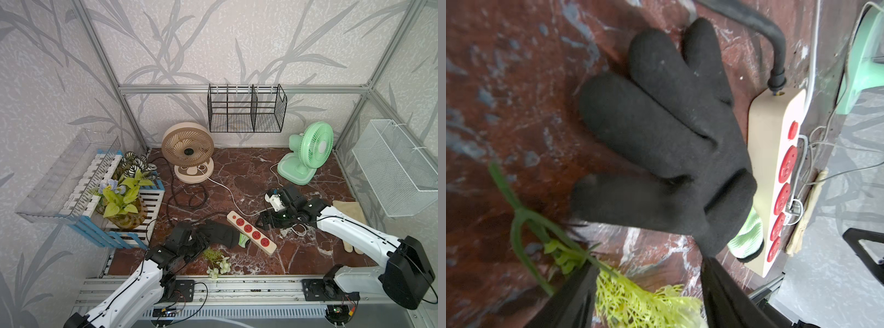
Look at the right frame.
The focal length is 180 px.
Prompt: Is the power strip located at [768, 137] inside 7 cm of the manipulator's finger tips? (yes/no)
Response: no

